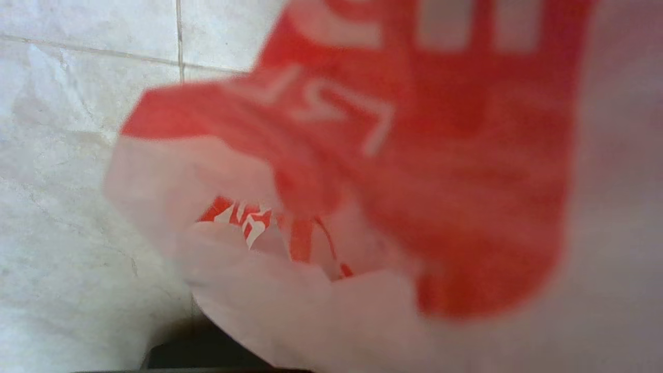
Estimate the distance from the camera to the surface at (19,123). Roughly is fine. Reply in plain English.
The depth at the surface at (19,123) is 295 mm.

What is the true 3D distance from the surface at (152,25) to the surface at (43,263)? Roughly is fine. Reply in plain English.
As the crow flies, the surface at (152,25) to the surface at (43,263) is 317 mm.

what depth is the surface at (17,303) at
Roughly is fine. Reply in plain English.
Relative to the camera, the surface at (17,303) sits at a depth of 427 mm.

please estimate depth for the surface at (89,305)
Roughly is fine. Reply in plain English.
From the viewpoint of this photo, the surface at (89,305) is 451 mm away.

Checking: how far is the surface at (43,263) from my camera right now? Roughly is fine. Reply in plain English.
The camera is separated from the surface at (43,263) by 393 mm.

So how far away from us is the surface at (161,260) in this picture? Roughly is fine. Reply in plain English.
The distance between the camera and the surface at (161,260) comes out to 421 mm.

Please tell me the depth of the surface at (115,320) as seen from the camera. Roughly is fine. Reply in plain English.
The surface at (115,320) is at a depth of 477 mm.

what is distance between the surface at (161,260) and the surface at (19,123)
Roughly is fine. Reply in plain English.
The distance separating the surface at (161,260) and the surface at (19,123) is roughly 202 mm.

